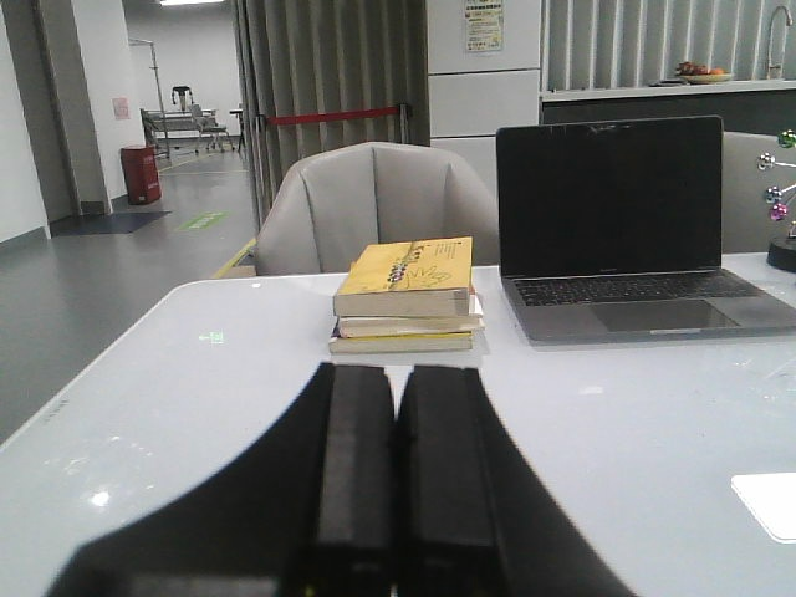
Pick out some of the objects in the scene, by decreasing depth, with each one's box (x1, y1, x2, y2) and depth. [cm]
- office chair: [254, 142, 499, 275]; 116.6 cm
- gray laptop: [496, 117, 796, 341]; 82.7 cm
- yellow book: [333, 236, 473, 317]; 66.9 cm
- yellow book: [328, 328, 473, 354]; 64.0 cm

